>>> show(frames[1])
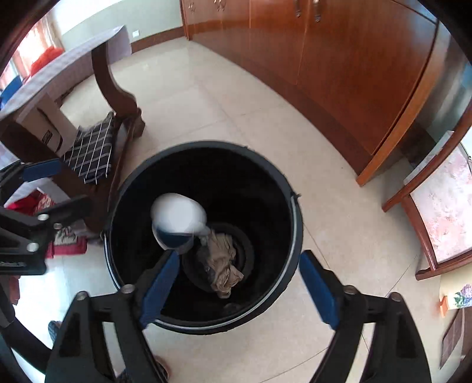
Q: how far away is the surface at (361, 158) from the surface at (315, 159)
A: 0.153 m
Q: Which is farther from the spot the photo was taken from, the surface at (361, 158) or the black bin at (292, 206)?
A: the surface at (361, 158)
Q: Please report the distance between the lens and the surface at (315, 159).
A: 0.536 m
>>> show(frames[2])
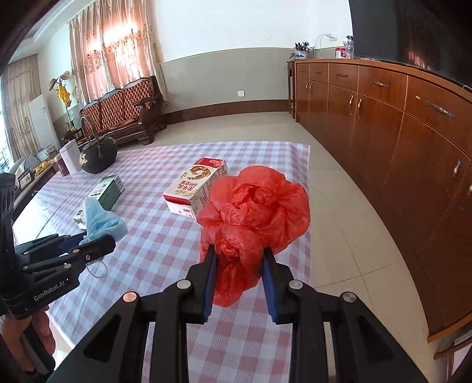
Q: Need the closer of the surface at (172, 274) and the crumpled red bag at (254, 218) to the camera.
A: the crumpled red bag at (254, 218)
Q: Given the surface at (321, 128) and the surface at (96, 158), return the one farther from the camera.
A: the surface at (321, 128)
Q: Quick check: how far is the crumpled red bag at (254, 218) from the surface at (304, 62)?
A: 1.904 m
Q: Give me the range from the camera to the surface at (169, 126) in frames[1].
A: 0.628 m
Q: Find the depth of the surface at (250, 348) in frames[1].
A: 0.311 m
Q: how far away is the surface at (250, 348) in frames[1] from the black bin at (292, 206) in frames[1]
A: 0.346 m
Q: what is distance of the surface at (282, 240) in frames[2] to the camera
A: 0.110 m
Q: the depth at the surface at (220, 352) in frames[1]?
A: 0.308 m
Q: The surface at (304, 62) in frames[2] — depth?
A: 1.265 m
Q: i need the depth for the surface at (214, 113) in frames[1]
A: 0.648 m
